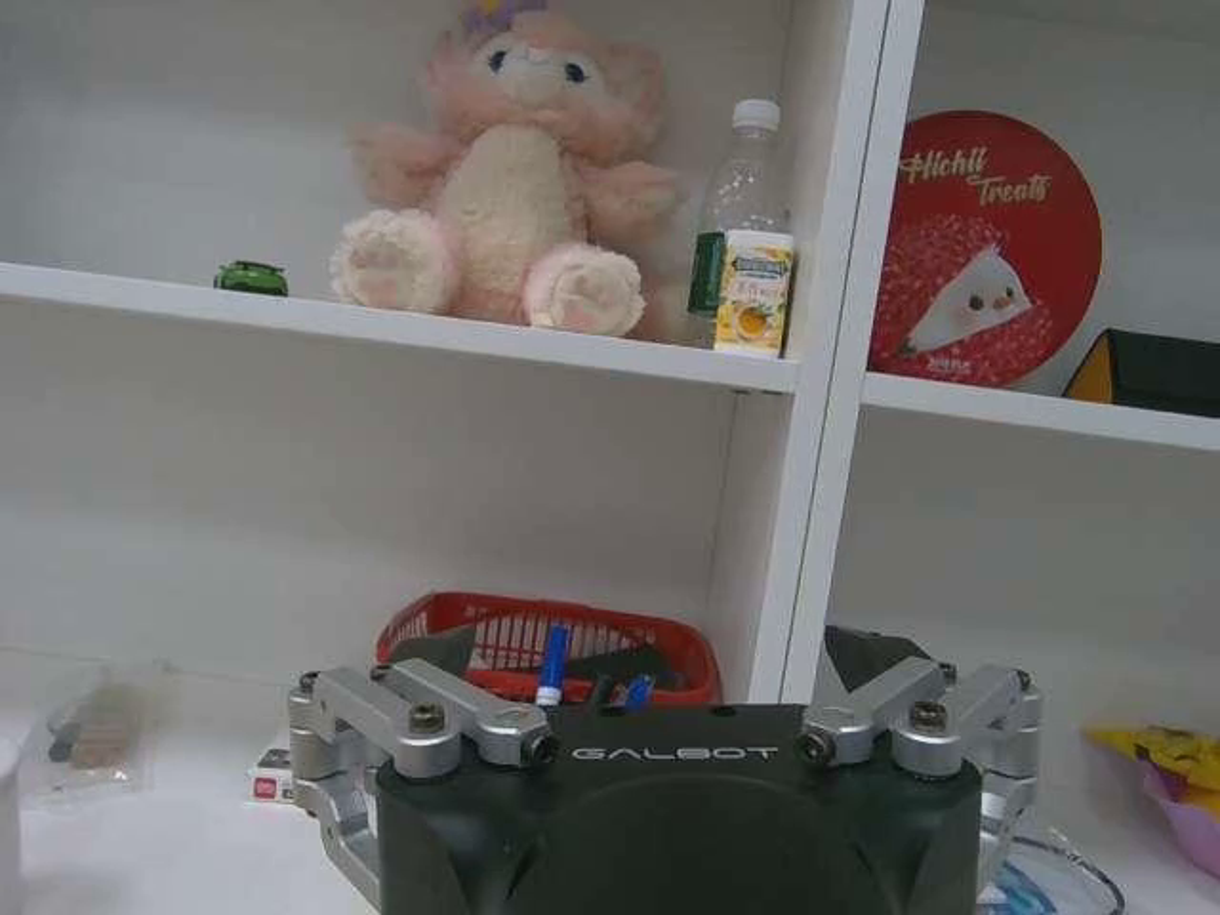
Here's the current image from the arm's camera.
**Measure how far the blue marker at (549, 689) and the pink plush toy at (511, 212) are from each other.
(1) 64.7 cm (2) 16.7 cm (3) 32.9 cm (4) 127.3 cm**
3

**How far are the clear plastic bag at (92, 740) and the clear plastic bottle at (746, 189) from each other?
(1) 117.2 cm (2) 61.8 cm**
2

